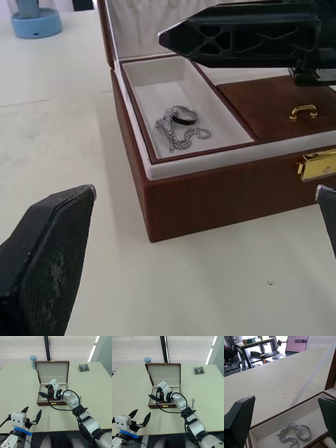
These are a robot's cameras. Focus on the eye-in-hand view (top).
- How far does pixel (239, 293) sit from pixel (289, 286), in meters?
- About 0.029 m
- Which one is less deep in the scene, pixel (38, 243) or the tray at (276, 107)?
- Pixel (38, 243)
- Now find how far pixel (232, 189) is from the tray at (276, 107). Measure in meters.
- About 0.070 m
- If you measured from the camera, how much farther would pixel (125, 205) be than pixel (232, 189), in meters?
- About 0.047 m
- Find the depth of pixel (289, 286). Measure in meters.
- About 0.177 m
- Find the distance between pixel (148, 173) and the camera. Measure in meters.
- About 0.172 m
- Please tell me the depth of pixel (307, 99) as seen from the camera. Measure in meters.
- About 0.221 m
